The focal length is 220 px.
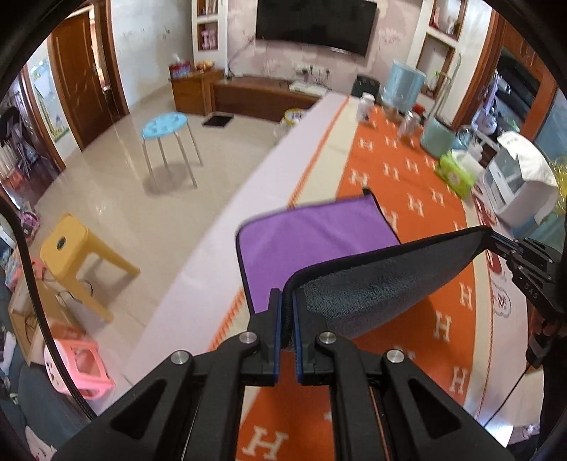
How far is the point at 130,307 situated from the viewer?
945 mm

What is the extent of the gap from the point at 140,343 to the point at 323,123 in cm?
70.1

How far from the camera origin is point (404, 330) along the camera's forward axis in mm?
285

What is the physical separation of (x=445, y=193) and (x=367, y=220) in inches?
13.06

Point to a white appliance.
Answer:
(517, 192)

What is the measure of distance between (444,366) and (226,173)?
5.285 ft

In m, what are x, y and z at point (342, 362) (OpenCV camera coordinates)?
(0.020, 0.040, 0.061)

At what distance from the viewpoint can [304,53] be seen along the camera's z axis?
60.77 inches

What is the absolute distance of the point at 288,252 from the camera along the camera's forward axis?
1.109 ft

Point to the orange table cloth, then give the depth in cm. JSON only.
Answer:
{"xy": [418, 184], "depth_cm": 48.2}

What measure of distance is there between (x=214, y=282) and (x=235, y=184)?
1.263 metres

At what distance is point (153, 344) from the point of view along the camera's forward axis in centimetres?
24.5

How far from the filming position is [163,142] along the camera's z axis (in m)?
1.725

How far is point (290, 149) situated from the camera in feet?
1.630

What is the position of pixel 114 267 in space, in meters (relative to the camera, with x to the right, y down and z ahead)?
(-1.041, 0.168, 1.052)

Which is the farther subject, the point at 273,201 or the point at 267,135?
the point at 267,135

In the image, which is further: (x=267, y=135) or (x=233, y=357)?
(x=267, y=135)

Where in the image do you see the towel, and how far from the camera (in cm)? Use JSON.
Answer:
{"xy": [312, 245], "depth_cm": 34.9}

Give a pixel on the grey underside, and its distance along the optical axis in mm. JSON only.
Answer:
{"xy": [376, 284], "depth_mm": 141}

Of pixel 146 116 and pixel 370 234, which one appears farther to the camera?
pixel 146 116

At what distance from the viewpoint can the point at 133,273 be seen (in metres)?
1.021
